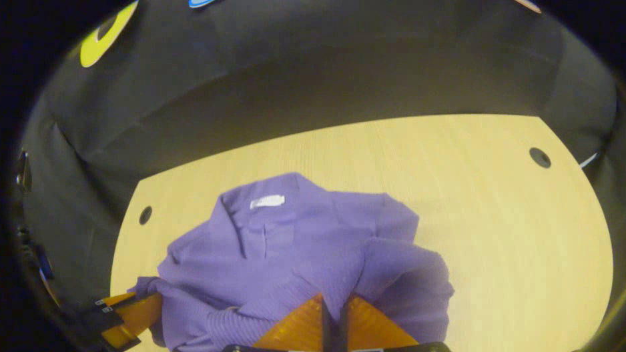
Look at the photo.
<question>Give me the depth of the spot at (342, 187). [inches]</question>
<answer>Roughly 12.3 inches from the viewpoint.</answer>
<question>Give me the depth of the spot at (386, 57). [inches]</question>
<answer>Roughly 10.8 inches from the viewpoint.</answer>
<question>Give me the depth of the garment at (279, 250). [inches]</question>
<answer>Roughly 10.2 inches from the viewpoint.</answer>
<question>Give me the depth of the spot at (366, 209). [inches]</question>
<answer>Roughly 10.1 inches from the viewpoint.</answer>
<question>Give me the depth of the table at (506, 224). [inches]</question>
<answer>Roughly 7.5 inches from the viewpoint.</answer>
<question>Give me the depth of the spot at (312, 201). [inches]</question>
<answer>Roughly 11.0 inches from the viewpoint.</answer>
